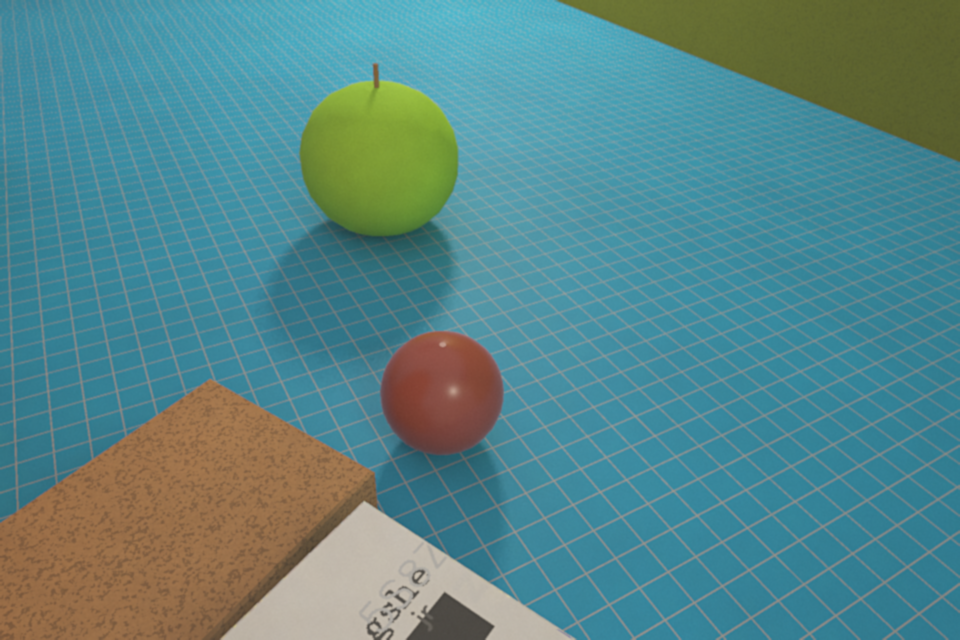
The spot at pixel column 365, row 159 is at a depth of 28.8 cm.
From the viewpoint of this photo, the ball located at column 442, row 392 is 20.0 cm away.
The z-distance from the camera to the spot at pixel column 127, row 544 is 15.6 cm.
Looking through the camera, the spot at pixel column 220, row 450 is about 17.9 cm away.
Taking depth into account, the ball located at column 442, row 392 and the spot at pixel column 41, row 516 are 10.4 cm apart.
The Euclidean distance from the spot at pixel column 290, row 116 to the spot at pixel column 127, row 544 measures 35.4 cm.
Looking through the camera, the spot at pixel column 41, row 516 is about 16.1 cm away.
